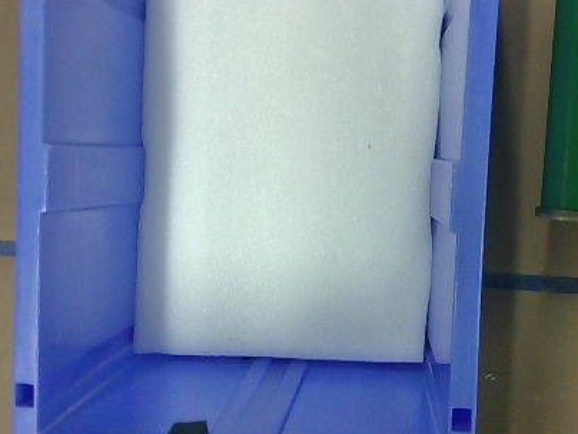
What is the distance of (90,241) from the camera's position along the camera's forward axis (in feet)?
1.104

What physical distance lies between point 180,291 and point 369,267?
108mm

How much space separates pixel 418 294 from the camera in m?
0.369

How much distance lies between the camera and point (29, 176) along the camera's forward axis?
11.47 inches

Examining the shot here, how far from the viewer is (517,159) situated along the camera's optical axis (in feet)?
1.275

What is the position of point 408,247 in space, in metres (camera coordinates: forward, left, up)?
(0.369, -0.067, -0.017)

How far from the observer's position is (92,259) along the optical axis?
1.109 ft

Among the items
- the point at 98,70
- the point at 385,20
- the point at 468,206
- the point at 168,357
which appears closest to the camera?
the point at 468,206

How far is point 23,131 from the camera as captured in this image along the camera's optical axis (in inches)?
11.41

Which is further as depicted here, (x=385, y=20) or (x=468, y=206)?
(x=385, y=20)

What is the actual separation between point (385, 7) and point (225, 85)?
0.327 ft

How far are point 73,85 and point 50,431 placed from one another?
0.155 meters

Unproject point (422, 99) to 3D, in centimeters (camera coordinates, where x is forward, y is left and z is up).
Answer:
(36.3, -7.5, 6.6)

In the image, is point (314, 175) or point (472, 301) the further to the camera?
point (314, 175)

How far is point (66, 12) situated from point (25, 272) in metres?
0.115

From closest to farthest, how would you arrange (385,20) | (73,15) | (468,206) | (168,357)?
(468,206) → (73,15) → (385,20) → (168,357)

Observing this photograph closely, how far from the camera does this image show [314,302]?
14.85 inches

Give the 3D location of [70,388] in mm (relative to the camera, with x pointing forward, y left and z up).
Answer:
(326, 102, -81)

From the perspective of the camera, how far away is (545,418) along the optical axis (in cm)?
39.8

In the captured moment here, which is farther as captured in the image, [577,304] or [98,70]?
[577,304]

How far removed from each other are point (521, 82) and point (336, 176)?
0.128 m

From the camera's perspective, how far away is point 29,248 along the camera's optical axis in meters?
0.293

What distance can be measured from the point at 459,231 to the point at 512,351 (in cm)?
16.6
